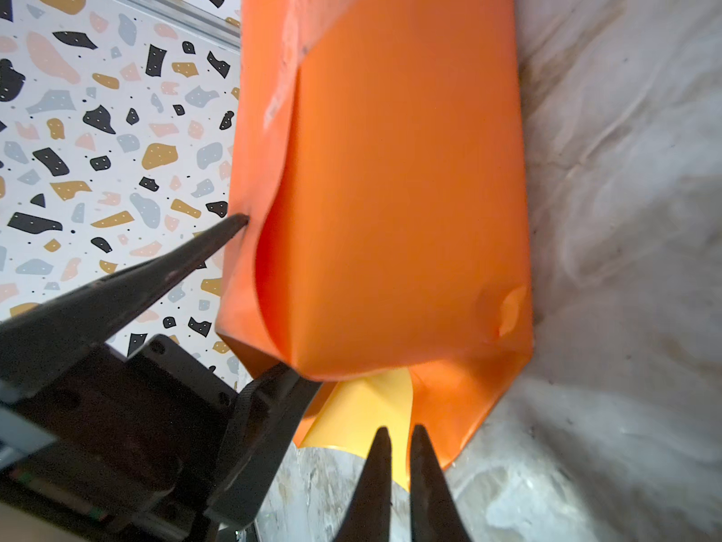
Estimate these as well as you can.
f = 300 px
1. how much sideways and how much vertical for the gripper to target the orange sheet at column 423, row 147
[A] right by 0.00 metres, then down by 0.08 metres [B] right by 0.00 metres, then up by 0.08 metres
[B] right by 0.00 metres, then up by 0.08 metres
